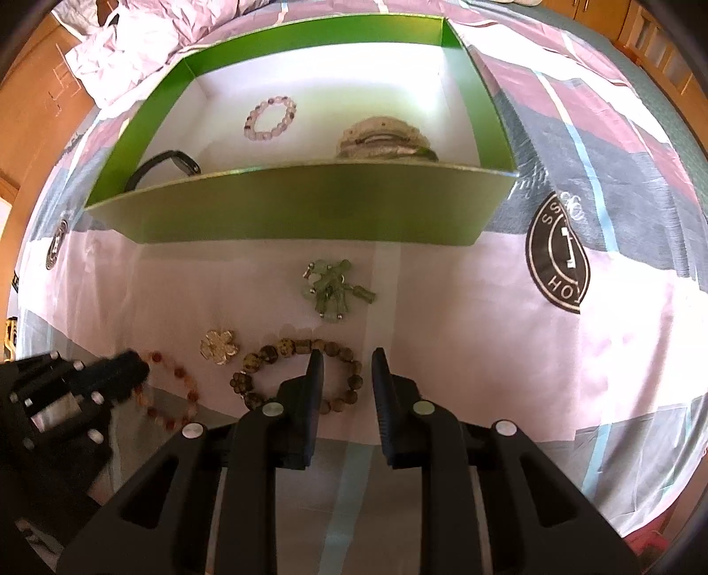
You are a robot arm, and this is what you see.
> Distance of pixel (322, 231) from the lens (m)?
Approx. 0.159 m
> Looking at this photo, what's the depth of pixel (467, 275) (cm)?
Approx. 15.2 cm
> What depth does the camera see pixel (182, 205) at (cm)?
Approx. 12.9 cm
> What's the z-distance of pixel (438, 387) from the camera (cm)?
Approx. 13.7 cm
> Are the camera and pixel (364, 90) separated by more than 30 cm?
No
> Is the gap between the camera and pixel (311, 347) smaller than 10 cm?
No
